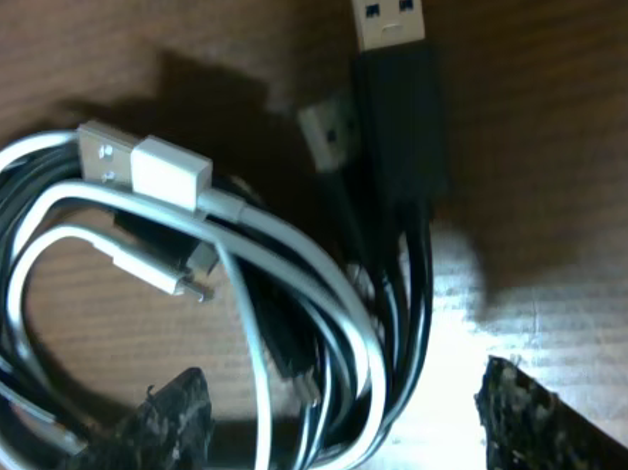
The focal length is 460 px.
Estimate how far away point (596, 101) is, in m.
0.088
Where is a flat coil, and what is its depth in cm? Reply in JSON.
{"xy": [169, 277], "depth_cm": 10.4}
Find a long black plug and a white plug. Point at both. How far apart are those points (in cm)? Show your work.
Long black plug: at (395, 77), depth ≈ 8.0 cm
White plug: at (161, 166), depth ≈ 9.1 cm
Difference in the image plane ≈ 4.7 cm
Depth difference = 9.1 - 8.0 = 1.1 cm
Distance = √(difference in the image plane² + depth difference²) = √(4.7² + 1.1²) = 4.8 cm
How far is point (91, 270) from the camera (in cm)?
12.9
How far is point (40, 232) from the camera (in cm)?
12.5
